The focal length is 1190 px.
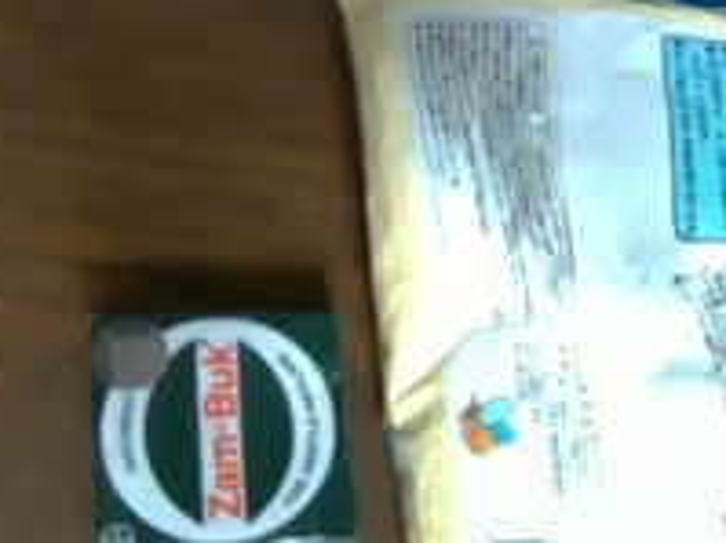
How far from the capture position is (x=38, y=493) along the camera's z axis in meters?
0.320

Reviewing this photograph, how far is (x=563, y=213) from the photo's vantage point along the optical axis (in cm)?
29.4

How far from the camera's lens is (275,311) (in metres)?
0.338

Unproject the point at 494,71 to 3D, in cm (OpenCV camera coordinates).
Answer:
(3.4, -5.0, 29.8)

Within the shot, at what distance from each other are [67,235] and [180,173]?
0.109 feet

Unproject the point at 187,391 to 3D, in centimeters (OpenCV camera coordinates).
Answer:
(-4.1, 3.0, 30.5)

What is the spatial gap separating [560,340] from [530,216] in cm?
3.3

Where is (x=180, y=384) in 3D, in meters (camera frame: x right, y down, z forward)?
(-0.043, 0.028, 0.306)

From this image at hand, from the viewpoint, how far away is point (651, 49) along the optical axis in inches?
11.74

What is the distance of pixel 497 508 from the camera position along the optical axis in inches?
11.88

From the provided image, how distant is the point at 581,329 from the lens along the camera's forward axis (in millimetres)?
298

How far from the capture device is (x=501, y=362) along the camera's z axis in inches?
12.07

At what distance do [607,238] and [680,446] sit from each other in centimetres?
5.7

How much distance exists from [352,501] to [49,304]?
94 millimetres

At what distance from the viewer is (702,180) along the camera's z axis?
0.933 ft

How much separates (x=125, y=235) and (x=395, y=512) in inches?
4.08

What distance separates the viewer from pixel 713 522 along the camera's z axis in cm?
28.7
